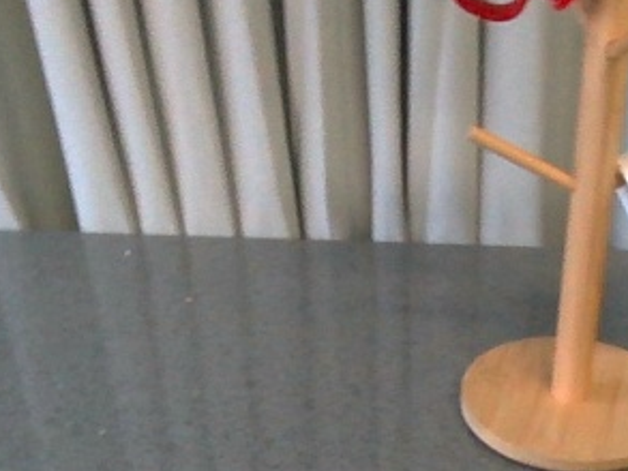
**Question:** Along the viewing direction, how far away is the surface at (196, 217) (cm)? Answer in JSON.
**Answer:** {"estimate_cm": 74.0}

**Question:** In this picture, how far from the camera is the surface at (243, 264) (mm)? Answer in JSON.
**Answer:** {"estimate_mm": 699}

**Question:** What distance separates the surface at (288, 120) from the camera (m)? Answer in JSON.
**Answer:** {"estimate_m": 0.697}

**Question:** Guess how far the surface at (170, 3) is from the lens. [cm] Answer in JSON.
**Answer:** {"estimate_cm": 65.6}

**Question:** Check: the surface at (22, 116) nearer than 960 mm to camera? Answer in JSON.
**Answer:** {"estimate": true}

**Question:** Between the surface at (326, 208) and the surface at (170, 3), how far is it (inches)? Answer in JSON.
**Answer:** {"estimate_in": 7.5}

